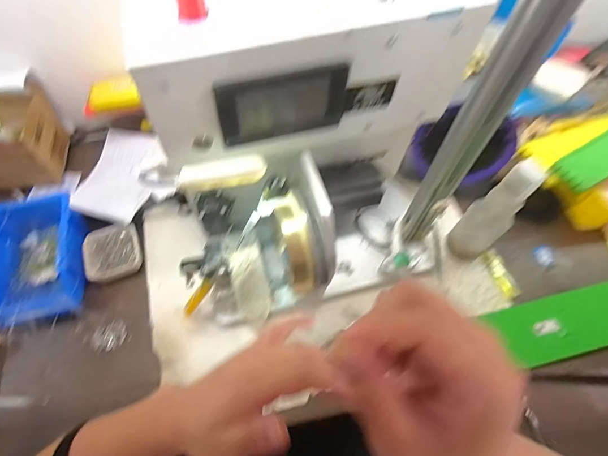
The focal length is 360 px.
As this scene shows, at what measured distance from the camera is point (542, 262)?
0.605 metres

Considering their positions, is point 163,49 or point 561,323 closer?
point 163,49

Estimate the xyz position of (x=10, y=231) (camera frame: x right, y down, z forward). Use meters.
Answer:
(-0.452, 0.006, 0.521)

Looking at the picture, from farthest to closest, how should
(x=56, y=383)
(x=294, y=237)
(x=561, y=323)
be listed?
(x=561, y=323) → (x=56, y=383) → (x=294, y=237)

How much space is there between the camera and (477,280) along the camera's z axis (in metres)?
0.589

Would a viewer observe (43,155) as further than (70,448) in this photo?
Yes

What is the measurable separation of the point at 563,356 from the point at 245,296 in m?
0.444

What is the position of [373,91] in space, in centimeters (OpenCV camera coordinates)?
(7.4, -14.9, 40.3)

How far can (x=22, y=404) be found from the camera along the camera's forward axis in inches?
18.06

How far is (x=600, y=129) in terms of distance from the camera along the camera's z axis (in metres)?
0.621

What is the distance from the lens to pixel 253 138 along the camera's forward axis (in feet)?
1.340

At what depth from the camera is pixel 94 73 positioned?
659 mm

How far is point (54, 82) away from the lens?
597mm

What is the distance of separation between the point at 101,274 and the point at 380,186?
0.434 metres

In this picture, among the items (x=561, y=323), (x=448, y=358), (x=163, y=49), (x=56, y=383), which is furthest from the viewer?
(x=561, y=323)

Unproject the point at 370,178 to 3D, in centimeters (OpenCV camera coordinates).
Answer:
(9.2, -7.1, 53.0)

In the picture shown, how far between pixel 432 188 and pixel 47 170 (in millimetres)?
619

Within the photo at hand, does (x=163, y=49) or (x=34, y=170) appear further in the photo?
(x=34, y=170)

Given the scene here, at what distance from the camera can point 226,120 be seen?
1.217 feet

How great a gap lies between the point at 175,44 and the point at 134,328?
399mm

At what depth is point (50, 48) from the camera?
0.562 metres

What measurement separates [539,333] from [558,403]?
37.20 inches

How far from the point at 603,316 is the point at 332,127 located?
480mm
